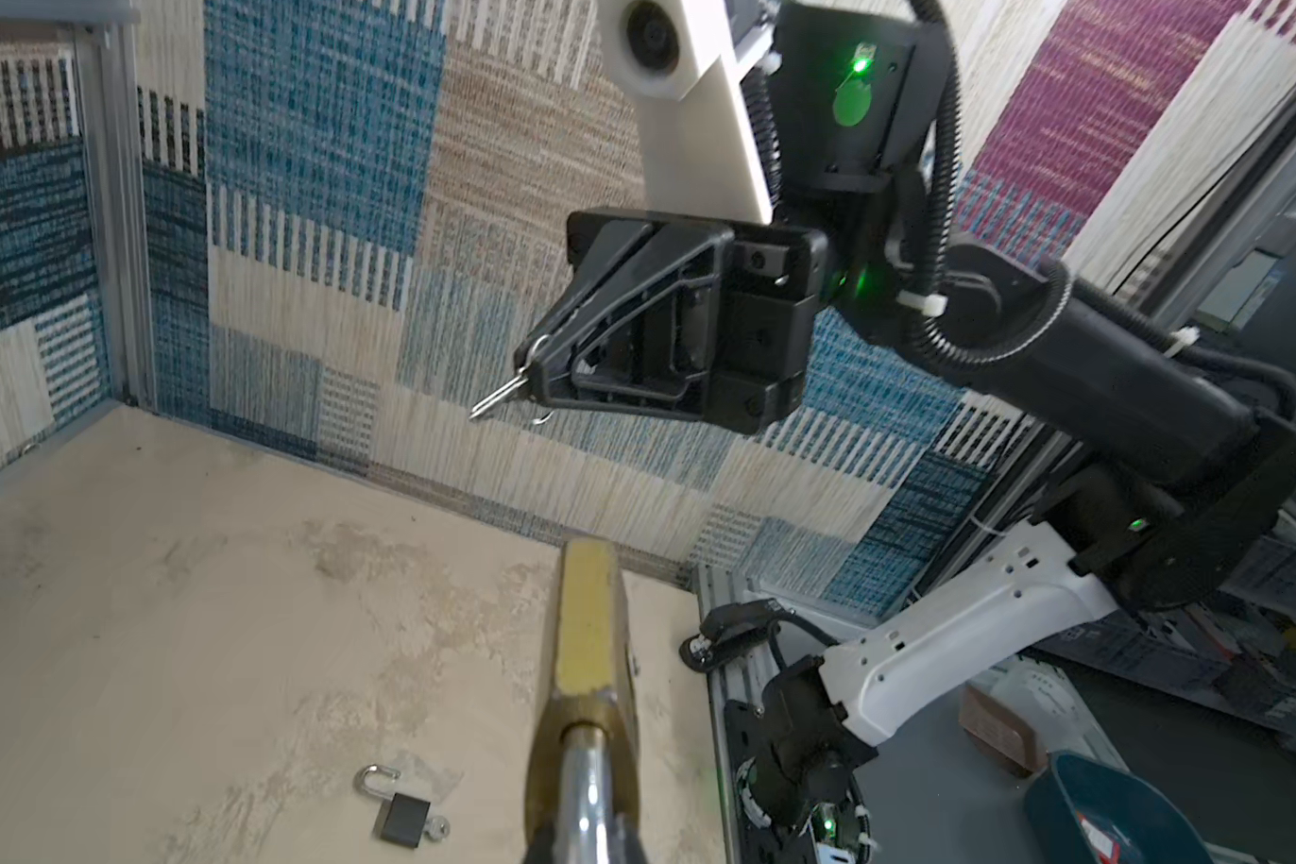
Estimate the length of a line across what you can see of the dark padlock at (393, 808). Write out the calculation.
Physical span ~ 6.9 cm
Edges: (359, 773), (421, 837)
Apparent span = sqrt((421 - 359)**2 + (837 - 773)**2) = 89 px
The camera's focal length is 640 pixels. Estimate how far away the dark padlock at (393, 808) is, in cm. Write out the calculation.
Depth = focal length * physical span / apparent span = 640 * 6.9 / 89 = 49.6 cm
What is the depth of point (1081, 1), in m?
0.514
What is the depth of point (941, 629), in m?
0.459
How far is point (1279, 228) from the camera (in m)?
0.578
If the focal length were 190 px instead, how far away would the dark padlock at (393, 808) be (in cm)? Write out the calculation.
Depth = focal length * physical span / apparent span = 190 * 6.9 / 89 = 14.7 cm
